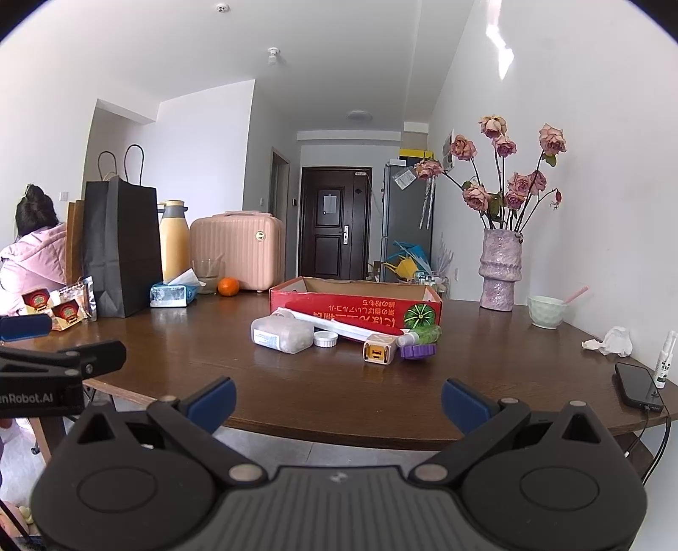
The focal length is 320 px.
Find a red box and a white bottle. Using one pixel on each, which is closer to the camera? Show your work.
Red box: pixel (356, 303), depth ≈ 57.4 cm
White bottle: pixel (281, 334), depth ≈ 46.1 cm
Comparison: 46.1 < 57.4
Closer: white bottle
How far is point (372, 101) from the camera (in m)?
3.21
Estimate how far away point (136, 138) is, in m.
2.92
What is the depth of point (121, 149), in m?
2.95
